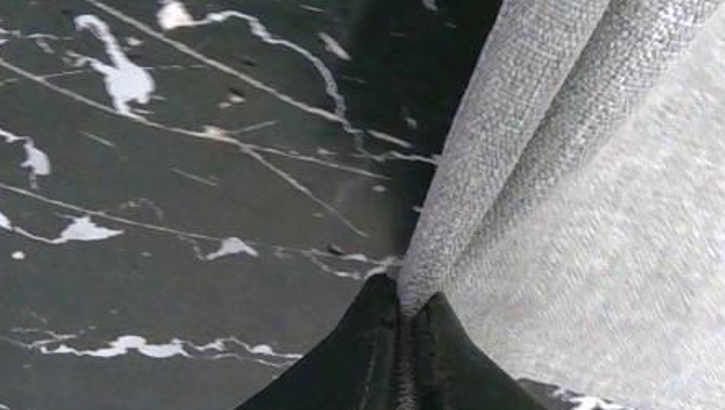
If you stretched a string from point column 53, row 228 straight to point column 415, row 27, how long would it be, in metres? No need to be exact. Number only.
0.10
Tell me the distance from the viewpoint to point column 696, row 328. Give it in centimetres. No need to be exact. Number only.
18
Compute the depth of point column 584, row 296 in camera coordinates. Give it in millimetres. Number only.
178
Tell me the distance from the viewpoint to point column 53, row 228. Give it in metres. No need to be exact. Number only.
0.17
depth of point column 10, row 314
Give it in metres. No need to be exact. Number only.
0.19
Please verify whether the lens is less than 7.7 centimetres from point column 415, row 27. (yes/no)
no
